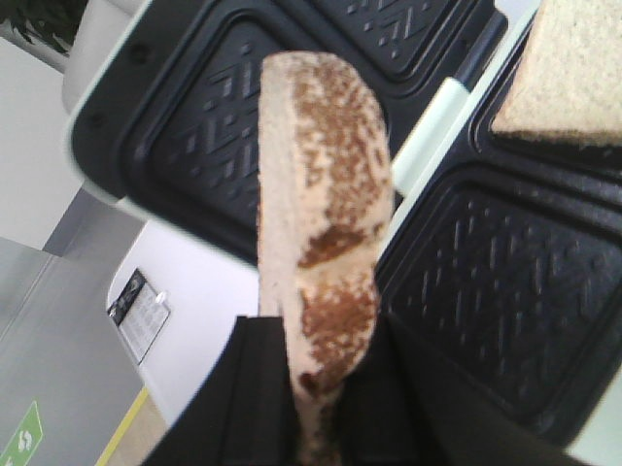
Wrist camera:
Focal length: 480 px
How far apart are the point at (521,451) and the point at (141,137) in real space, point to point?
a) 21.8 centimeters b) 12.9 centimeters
a) 21.8 centimeters
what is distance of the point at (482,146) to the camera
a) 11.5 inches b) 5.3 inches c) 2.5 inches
a) 11.5 inches
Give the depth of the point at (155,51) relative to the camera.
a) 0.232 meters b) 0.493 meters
a) 0.232 meters
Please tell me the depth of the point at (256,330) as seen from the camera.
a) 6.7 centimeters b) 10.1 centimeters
b) 10.1 centimeters
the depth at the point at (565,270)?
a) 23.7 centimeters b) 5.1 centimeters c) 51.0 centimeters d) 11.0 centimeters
a) 23.7 centimeters
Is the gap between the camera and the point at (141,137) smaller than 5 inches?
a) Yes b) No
b) No
